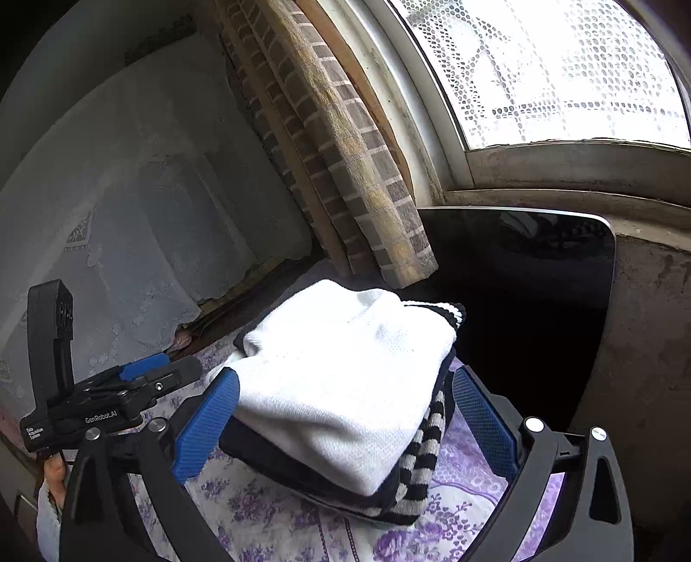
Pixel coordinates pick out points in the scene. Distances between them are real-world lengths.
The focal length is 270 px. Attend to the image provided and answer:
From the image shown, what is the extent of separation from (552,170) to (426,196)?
244mm

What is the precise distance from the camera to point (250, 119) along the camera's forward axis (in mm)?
684

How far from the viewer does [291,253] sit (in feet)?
2.716

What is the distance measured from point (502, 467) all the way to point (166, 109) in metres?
1.031

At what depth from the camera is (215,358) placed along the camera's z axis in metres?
0.574

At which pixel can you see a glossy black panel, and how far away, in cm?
(540, 303), 38.4 cm

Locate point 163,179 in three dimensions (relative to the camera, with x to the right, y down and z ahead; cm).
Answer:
(-55.3, -34.6, 60.1)

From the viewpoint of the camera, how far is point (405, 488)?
0.550 feet

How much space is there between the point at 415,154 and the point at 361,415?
0.460m

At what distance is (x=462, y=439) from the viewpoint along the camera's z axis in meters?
0.257

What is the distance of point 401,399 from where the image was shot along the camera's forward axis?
0.152 metres

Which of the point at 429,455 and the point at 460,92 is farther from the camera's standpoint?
the point at 460,92

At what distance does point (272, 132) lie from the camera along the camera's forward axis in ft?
1.333

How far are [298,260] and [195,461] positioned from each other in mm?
799

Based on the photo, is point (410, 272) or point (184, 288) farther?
point (184, 288)

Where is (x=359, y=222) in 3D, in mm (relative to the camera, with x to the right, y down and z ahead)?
(17, -104, 378)

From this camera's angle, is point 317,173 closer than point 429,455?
No

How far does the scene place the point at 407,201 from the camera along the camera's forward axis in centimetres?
35.5
